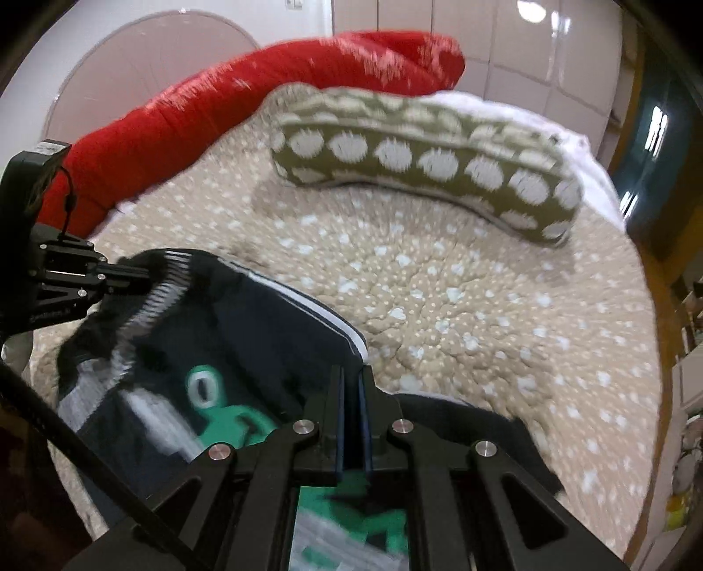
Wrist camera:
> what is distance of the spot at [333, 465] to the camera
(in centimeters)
6.6 cm
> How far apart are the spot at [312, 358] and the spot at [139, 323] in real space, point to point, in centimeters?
16.9 cm
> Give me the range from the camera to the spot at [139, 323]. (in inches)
7.4 in
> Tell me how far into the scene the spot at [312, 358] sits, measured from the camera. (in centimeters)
15.7 cm
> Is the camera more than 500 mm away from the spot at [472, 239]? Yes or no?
no
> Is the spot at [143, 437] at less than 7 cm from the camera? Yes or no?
no
